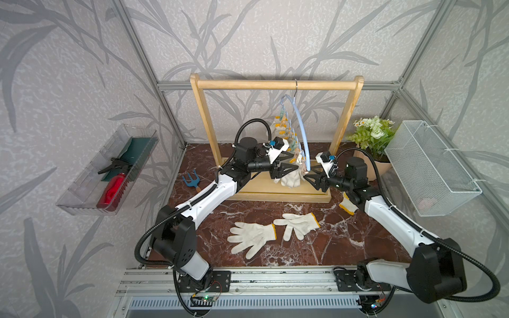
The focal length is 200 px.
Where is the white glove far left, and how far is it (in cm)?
(254, 237), 85.5 cm
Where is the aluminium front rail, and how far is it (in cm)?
(275, 282), 76.4 cm
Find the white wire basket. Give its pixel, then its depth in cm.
(432, 178), 64.8 cm
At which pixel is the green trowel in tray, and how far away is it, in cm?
(136, 150), 77.1 cm
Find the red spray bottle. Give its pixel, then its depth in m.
(111, 193), 0.601 m
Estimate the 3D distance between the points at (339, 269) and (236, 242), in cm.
43.4
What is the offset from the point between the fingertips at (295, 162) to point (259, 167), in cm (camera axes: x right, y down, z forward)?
-13.4, 1.9, -5.3
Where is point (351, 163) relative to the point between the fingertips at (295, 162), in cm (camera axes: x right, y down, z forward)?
17.1, 0.5, -8.5
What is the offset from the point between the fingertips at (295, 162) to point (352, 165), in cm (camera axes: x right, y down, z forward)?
17.1, 1.1, -9.0
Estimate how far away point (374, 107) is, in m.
1.086
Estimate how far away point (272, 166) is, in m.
0.667
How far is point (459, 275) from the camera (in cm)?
41.8
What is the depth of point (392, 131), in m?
0.861
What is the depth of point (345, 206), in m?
0.948
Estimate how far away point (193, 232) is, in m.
0.448
